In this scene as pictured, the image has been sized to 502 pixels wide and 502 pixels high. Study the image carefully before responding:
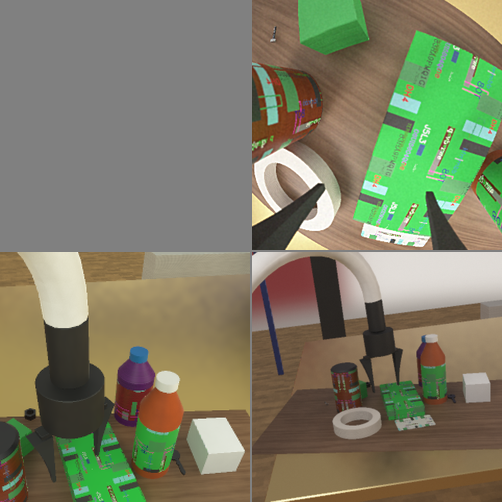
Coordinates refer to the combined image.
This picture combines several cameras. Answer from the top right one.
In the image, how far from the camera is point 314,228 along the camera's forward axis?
150mm

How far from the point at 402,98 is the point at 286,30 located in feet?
0.489

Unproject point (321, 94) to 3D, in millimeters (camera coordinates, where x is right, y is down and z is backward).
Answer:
(-52, -28, -139)

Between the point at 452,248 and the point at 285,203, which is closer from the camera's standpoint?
the point at 452,248

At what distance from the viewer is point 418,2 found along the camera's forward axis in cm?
10.9

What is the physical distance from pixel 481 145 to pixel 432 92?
0.195 feet

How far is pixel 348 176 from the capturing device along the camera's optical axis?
15.3cm

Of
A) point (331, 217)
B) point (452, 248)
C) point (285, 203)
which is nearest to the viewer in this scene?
point (452, 248)

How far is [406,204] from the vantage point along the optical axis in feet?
0.399

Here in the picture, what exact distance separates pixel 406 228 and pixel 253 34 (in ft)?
0.947

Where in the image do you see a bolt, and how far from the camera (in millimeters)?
[274, 40], 131 millimeters

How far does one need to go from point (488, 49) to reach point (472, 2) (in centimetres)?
5.2

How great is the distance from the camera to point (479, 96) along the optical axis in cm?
9.5

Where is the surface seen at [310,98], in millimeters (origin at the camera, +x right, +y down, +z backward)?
(-53, -20, -116)

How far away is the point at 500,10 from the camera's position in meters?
0.094

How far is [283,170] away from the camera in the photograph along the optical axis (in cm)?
16.7

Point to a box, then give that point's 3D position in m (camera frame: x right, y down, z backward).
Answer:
(432,135), at (0.039, 0.008, -0.106)

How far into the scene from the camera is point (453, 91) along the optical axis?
0.097 meters

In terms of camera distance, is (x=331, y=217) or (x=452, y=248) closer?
(x=452, y=248)

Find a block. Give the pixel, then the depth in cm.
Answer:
[331,17], 8.3 cm
